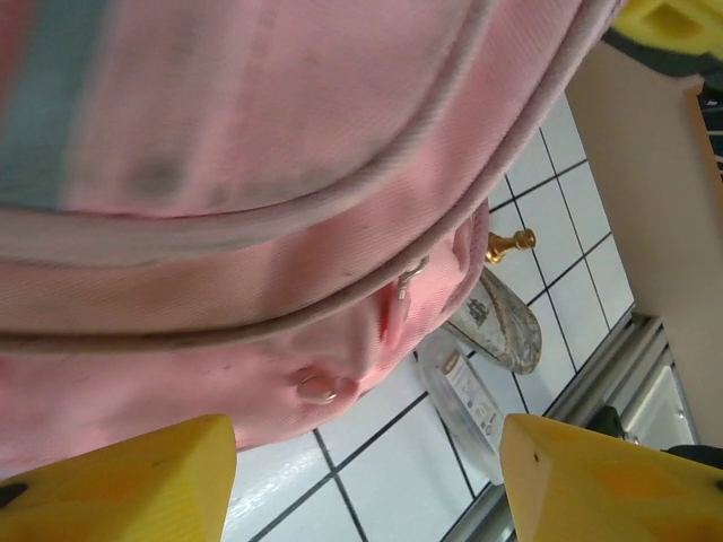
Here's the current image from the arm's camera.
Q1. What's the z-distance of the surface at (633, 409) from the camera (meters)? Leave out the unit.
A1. 0.546

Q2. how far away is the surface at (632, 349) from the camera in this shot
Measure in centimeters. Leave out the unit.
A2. 57.2

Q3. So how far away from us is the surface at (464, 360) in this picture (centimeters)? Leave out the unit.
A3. 34.5

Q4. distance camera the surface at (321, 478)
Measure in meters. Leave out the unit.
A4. 0.276

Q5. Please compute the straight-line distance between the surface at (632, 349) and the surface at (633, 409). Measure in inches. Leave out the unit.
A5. 3.0

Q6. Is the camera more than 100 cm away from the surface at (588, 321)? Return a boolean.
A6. False

